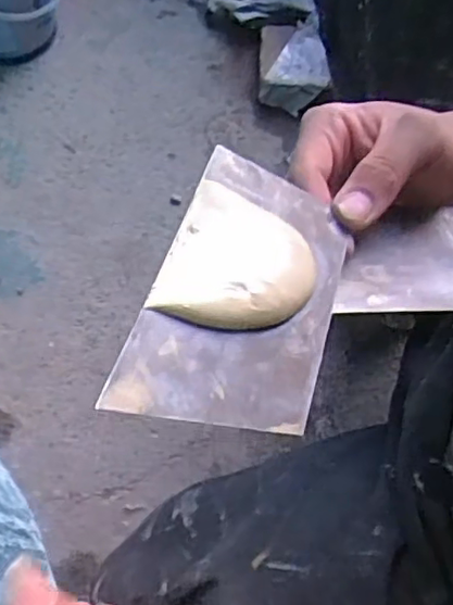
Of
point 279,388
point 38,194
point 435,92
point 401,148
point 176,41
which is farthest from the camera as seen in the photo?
point 176,41

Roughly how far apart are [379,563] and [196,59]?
0.86 meters

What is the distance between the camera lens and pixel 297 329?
0.28 m

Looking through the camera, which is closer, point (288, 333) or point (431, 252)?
point (288, 333)

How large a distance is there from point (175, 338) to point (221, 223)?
60mm

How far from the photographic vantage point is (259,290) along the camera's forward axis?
0.27 meters

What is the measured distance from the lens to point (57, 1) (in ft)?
3.63

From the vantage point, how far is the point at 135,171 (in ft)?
3.43

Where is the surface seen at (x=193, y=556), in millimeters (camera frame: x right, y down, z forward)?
(-31, 238, 634)

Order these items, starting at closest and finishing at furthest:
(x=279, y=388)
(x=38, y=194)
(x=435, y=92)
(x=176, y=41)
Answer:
1. (x=279, y=388)
2. (x=435, y=92)
3. (x=38, y=194)
4. (x=176, y=41)

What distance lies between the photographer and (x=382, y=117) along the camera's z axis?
35.1 centimetres

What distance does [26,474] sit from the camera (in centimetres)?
86.7

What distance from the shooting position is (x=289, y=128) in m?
1.10

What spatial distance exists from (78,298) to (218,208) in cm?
70.6

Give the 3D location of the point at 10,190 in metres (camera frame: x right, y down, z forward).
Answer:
(-0.327, -0.170, 1.028)

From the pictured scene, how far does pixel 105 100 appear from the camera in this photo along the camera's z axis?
3.573ft

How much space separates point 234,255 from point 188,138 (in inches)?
33.06

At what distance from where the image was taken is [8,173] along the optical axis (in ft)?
3.41

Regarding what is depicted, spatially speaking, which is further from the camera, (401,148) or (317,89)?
(317,89)

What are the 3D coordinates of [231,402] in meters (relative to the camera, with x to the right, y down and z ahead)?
(0.002, 0.037, 0.250)

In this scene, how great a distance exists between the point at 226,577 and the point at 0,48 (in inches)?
33.74

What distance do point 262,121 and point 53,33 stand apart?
1.221ft

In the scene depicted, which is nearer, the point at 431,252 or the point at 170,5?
the point at 431,252
